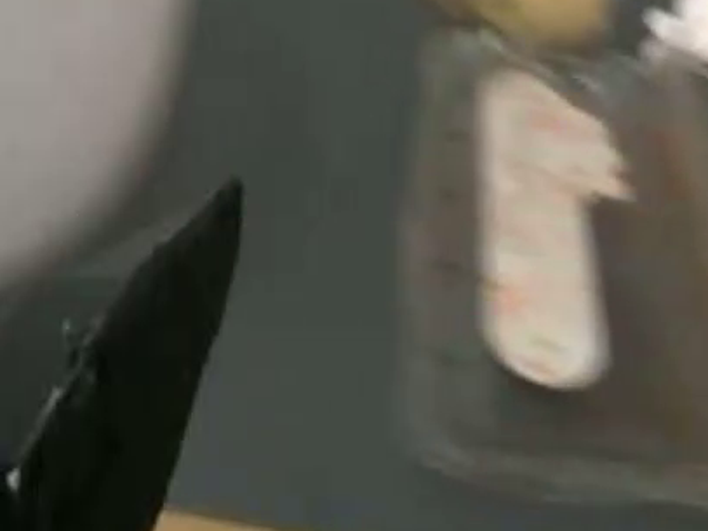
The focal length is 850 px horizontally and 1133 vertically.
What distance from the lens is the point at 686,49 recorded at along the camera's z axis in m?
0.409

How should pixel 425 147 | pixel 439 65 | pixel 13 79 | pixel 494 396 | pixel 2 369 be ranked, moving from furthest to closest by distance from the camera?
pixel 439 65 → pixel 425 147 → pixel 494 396 → pixel 13 79 → pixel 2 369

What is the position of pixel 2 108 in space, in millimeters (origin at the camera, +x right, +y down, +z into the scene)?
(-75, -26, 197)

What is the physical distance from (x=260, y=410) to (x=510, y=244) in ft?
0.323

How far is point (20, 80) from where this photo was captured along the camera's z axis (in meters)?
0.196

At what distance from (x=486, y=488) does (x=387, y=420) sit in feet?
0.097

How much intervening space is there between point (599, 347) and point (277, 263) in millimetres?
101

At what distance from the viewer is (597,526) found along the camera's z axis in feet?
0.710

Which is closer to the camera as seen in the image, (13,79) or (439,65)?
(13,79)

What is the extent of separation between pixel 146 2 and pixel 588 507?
0.493 feet

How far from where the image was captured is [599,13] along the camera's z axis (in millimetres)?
401

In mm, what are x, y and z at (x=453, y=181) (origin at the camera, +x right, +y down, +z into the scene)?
(38, -23, 309)

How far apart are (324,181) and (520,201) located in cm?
6.8

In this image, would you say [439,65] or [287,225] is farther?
[439,65]

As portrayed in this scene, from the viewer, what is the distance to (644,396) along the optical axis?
24.9 centimetres

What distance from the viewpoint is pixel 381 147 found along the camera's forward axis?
1.027 feet

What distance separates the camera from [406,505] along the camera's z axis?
0.692 feet

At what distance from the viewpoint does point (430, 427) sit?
228mm

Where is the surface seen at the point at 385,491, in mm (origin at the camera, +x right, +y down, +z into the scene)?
(9, 42, 212)

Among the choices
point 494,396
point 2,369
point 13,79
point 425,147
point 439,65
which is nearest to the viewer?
point 2,369

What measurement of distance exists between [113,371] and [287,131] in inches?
8.45

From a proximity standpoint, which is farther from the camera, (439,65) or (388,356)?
(439,65)

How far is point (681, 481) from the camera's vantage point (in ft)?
0.750
